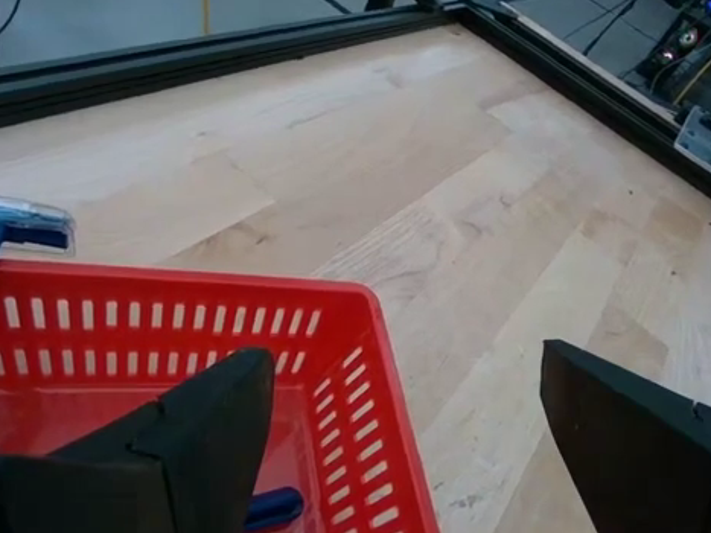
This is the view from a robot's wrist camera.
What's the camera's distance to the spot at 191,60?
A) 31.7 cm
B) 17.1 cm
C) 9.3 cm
A
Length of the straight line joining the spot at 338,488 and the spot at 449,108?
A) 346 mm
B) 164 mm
A
